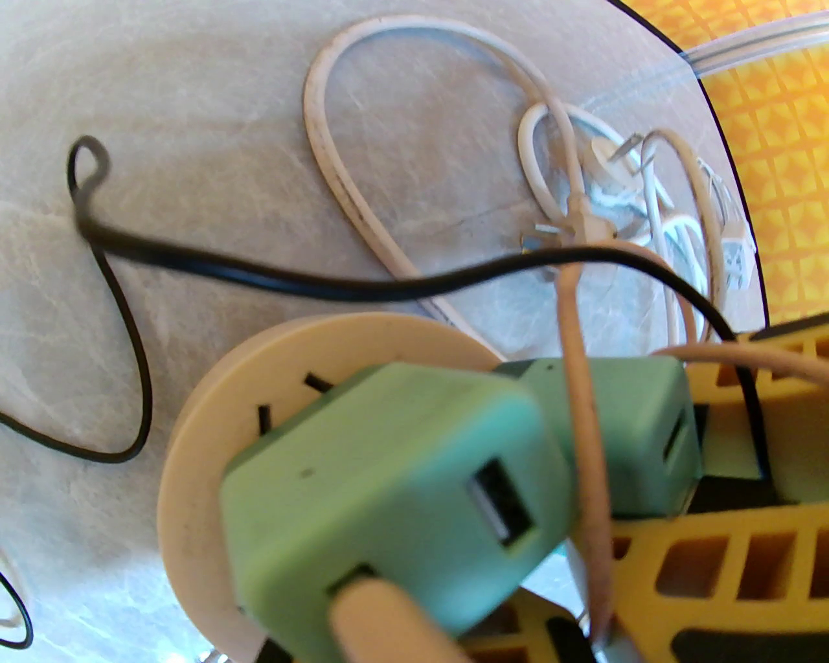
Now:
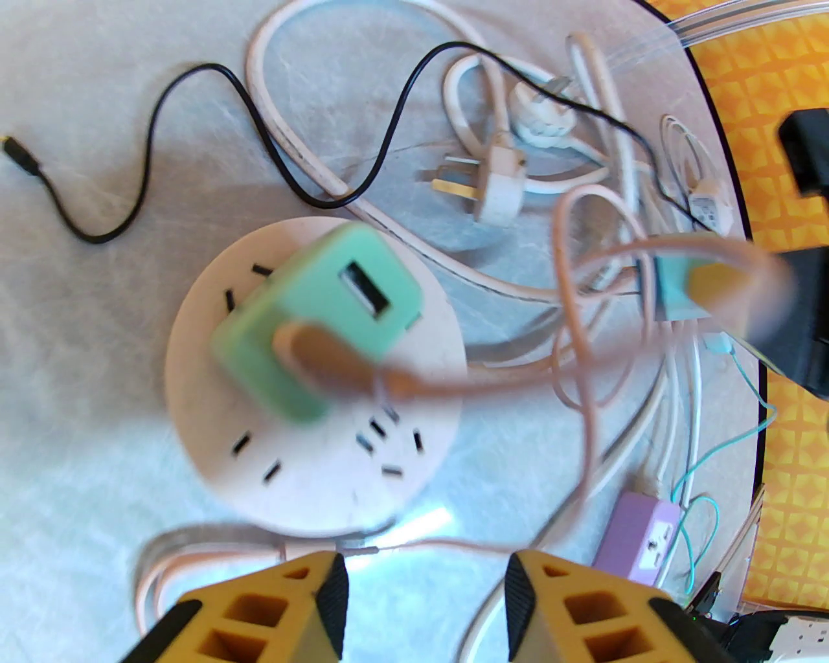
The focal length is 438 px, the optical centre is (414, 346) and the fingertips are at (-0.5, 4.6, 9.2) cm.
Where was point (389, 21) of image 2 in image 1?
[458, 59]
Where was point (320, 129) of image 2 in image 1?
[403, 188]
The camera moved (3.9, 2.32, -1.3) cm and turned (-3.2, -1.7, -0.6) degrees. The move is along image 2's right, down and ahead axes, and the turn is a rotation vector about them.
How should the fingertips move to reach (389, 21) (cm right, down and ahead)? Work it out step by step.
Same point in image 1: (458, 59)
Lens distortion: too large to triangulate
Depth ≈ 17.0 cm
Right of the camera ≈ -1.3 cm
Down from the camera ≈ -16.4 cm
From the fingertips = (right, down, depth) - fingertips = (-1.3, -16.4, 17.0) - (-0.5, 4.6, 9.2) = (-0.8, -21.0, 7.8) cm
Between the fingers? no
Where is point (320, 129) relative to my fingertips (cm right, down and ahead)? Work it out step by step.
Same point in image 1: (403, 188)
Lens distortion: too large to triangulate
Depth ≈ 15.6 cm
Right of the camera ≈ -3.8 cm
Down from the camera ≈ -8.7 cm
From the fingertips = (right, down, depth) - fingertips = (-3.8, -8.7, 15.6) - (-0.5, 4.6, 9.2) = (-3.3, -13.3, 6.4) cm
Between the fingers? no
